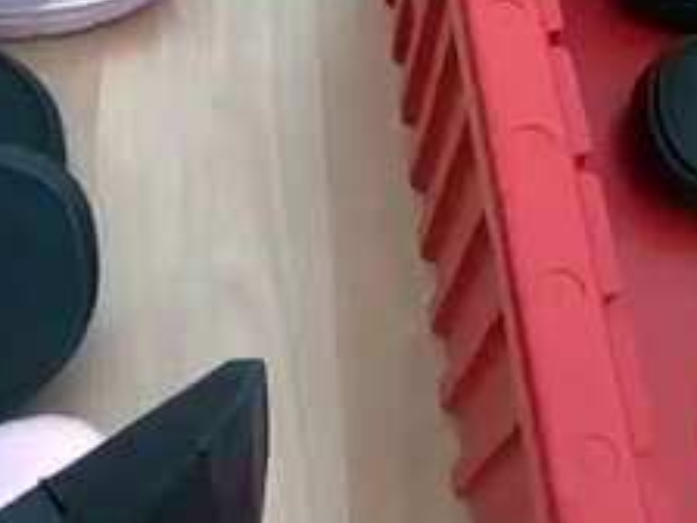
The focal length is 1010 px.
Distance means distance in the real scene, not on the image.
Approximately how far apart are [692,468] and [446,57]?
181 mm

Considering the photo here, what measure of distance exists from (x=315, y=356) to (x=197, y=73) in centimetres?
13.5

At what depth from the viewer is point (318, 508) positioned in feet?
1.202

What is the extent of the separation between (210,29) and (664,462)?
26.0 cm

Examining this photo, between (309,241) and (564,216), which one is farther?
(309,241)

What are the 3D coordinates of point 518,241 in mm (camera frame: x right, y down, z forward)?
(33, -4, 196)

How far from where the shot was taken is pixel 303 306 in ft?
1.300

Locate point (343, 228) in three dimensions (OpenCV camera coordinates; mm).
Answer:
(-1, -14, 411)

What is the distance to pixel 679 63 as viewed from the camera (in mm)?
409

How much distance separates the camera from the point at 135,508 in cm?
7.1

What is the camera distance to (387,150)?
42.8 cm

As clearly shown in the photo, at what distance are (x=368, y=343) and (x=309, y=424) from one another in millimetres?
39

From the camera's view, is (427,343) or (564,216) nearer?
(564,216)

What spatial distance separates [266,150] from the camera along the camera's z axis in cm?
42.2

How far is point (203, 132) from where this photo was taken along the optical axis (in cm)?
42.1

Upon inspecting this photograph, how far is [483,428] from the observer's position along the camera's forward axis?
337 mm

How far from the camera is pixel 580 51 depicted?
0.448 meters

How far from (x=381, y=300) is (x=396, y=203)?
0.044 meters

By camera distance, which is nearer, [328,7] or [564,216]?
[564,216]

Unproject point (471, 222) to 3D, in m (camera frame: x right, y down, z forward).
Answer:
(0.041, -0.013, 0.331)

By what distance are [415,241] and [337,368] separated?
6.3 cm
